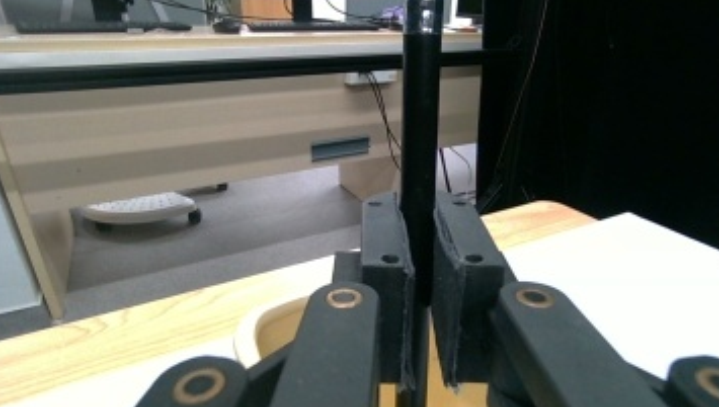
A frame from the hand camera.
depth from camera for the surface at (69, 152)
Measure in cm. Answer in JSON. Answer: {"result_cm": 112.8}
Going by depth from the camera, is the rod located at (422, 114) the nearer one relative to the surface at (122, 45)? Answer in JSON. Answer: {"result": true}
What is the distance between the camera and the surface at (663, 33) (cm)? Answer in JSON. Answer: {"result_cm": 109.9}
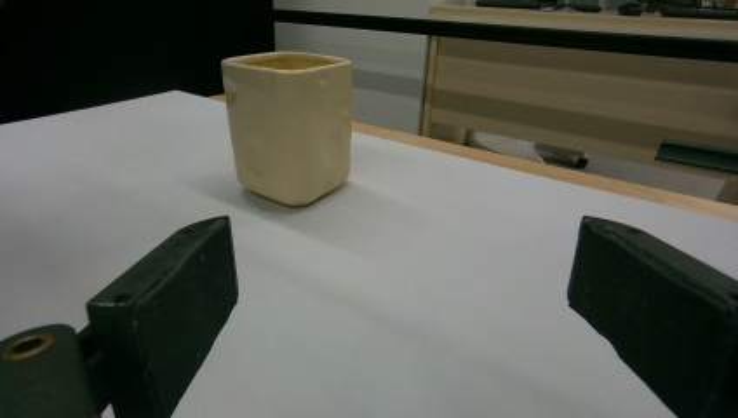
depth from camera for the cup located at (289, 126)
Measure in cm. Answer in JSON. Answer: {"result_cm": 27.2}
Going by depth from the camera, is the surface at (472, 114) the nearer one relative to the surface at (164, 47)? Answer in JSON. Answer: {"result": false}
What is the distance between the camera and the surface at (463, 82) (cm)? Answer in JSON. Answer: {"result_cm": 141.7}
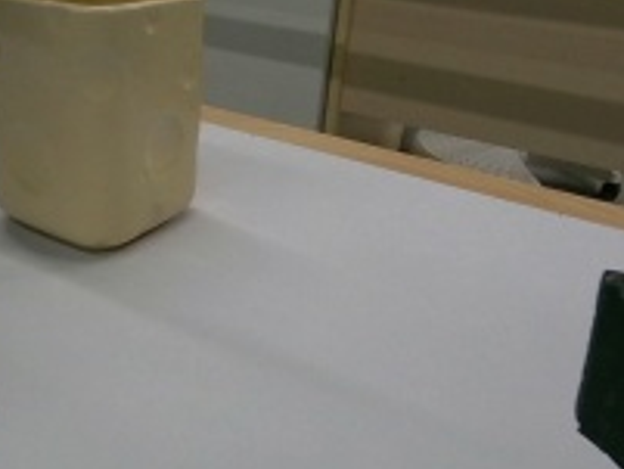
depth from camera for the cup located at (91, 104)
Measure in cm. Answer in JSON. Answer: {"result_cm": 26.5}
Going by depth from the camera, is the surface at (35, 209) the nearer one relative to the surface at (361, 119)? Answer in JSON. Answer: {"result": true}
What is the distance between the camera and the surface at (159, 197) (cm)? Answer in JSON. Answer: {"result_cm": 31.3}
